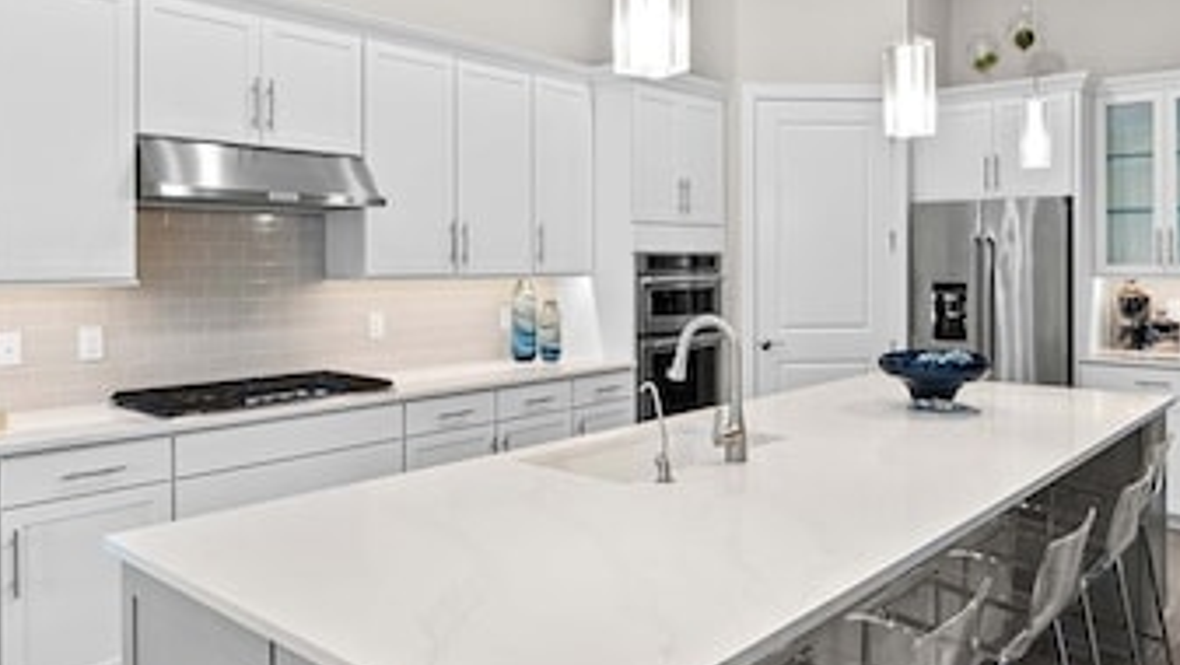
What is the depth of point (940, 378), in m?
3.18
